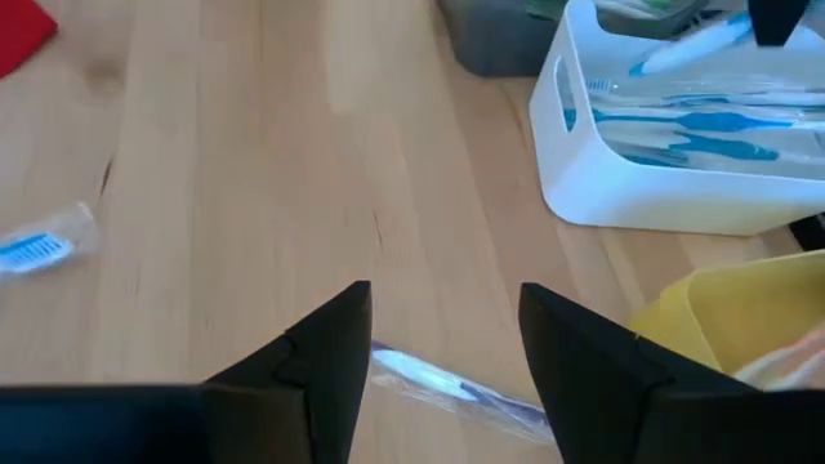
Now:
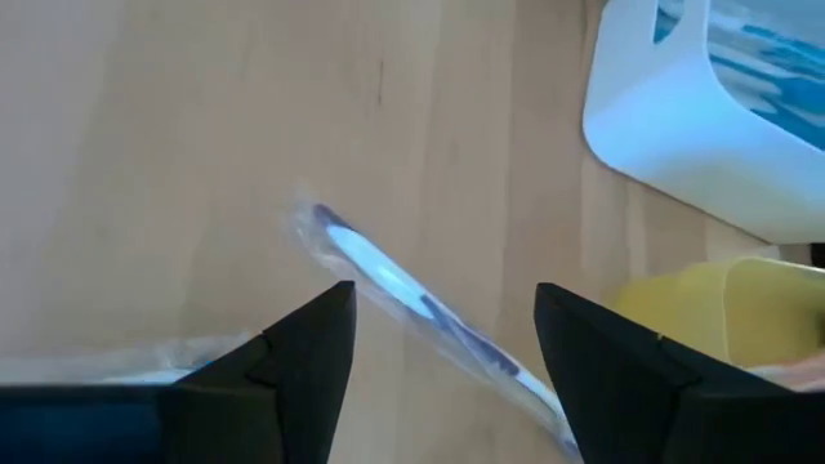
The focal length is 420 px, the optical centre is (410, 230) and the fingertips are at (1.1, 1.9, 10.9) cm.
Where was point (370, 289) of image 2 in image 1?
[419, 392]
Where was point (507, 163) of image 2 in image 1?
[494, 250]
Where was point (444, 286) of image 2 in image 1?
[476, 369]
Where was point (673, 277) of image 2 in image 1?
[657, 303]
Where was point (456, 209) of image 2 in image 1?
[466, 303]
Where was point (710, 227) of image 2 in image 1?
[685, 242]
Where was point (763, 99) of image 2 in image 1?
[675, 134]
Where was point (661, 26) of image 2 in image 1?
[569, 118]
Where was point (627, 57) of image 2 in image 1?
[555, 145]
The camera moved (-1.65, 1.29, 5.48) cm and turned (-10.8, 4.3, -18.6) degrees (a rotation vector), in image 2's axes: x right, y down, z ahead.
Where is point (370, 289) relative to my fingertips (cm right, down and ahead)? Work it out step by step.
Match in image 1: (419, 392)
Lens distortion: small
With the camera's turn undone = (419, 392) rotated by (10.8, -4.3, 18.6) degrees = (351, 298)
Parallax in x = 351 − 370 = -19 px
Pixels from centre = 351 − 410 = -59 px
Depth = (focal length × move right − pixels from centre × move ahead) ÷ parallax = (420 × (-1.65) − (-59) × 5.48) ÷ (-19) = (-693 − (-323.32)) ÷ (-19) = -369.68 ÷ (-19) = 19.5 cm
Right of the camera = (x − centre x) × depth ÷ focal length = (370 − 410) × 19.5 ÷ 420 = -1.9 cm
Down from the camera = (y − centre y) × depth ÷ focal length = (289 − 230) × 19.5 ÷ 420 = 2.7 cm
From the fingertips = (right, down, depth) − fingertips = (-1.9, 2.7, 19.5) − (1.1, 1.9, 10.9) = (-3.0, 0.8, 8.6) cm
Would the fingertips close on that exact spot? no
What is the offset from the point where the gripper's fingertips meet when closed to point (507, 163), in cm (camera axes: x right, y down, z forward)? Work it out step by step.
Match in image 1: (494, 250)
Lens distortion: small
With the camera's turn undone = (494, 250) rotated by (10.8, -4.3, 18.6) degrees = (464, 193)
Parallax in x = 464 − 507 = -43 px
Pixels from centre = 464 − 410 = 54 px
Depth = (focal length × move right − pixels from centre × move ahead) ÷ parallax = (420 × (-1.65) − 54 × 5.48) ÷ (-43) = (-693 − 295.92) ÷ (-43) = -988.92 ÷ (-43) = 23.0 cm
Right of the camera = (x − centre x) × depth ÷ focal length = (507 − 410) × 23.0 ÷ 420 = 5.3 cm
Down from the camera = (y − centre y) × depth ÷ focal length = (163 − 230) × 23.0 ÷ 420 = -3.7 cm
From the fingertips = (right, down, depth) − fingertips = (5.3, -3.7, 23.0) − (1.1, 1.9, 10.9) = (4.2, -5.6, 12.1) cm
Would the fingertips close on that exact spot? no
